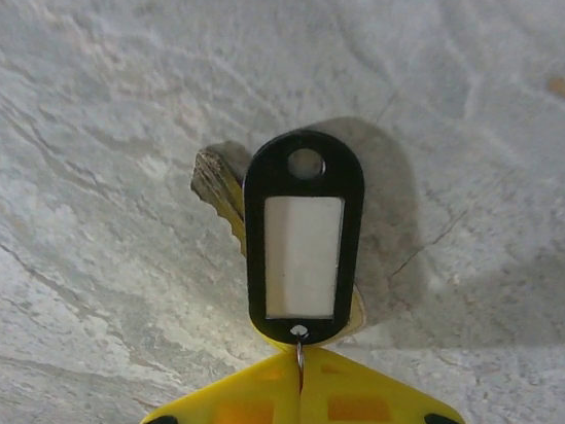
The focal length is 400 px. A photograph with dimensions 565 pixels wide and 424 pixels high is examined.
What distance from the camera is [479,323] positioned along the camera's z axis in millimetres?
90

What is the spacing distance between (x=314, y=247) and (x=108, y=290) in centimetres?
5.1

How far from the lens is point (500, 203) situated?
0.073m

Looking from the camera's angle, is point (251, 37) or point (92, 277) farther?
point (92, 277)

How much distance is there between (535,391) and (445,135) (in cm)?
7.9

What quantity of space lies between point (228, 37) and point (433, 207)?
1.84 inches

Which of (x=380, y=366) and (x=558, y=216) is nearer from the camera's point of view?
(x=558, y=216)

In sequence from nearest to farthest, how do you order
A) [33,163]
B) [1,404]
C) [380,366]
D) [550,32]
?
1. [550,32]
2. [33,163]
3. [380,366]
4. [1,404]

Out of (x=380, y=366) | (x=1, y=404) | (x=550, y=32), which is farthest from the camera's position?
(x=1, y=404)

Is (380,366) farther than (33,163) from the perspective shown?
Yes

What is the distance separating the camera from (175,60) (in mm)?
65

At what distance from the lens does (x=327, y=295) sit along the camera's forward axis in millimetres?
86

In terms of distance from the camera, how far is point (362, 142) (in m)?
0.069

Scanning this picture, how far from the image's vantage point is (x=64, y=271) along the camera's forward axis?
0.093 meters

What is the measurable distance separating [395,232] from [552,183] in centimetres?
2.9

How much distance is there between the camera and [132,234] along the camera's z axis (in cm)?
8.5

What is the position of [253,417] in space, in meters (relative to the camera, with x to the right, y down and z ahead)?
(-0.005, 0.037, 0.072)

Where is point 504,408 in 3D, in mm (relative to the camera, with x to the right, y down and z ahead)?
(61, 54, 106)

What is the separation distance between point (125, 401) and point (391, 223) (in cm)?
9.7

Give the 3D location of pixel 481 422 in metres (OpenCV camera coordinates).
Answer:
(0.057, 0.060, 0.111)

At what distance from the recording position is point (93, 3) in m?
0.061

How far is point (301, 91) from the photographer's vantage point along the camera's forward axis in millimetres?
66
